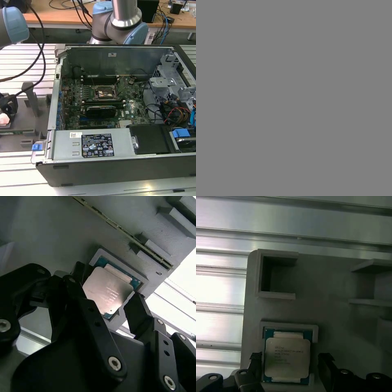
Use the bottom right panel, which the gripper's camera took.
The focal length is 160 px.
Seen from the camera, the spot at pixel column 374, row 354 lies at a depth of 177 millimeters.
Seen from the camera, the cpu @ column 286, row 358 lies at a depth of 152 millimeters.
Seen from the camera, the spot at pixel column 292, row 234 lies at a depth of 173 millimeters.
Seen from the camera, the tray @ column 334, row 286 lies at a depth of 172 millimeters.
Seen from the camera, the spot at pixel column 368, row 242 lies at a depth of 182 millimeters.
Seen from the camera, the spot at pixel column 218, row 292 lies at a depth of 165 millimeters.
